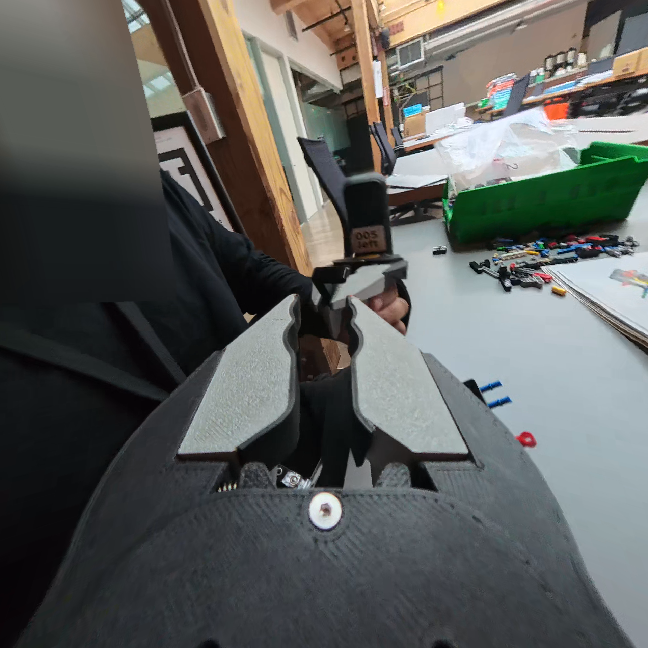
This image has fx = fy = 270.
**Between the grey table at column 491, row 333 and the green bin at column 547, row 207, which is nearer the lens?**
The grey table.

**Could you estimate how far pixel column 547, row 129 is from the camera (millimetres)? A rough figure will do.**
546 mm.

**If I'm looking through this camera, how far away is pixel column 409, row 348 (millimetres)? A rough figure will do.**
97 mm.

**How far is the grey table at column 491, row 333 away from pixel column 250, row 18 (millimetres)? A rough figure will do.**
5041 mm.

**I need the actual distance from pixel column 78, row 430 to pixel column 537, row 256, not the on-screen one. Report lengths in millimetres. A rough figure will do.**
610 mm.

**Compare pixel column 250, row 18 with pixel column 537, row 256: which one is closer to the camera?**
Pixel column 537, row 256.

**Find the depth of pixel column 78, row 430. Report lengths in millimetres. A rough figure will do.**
190 mm.

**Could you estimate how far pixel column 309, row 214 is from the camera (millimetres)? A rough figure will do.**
4918 mm.

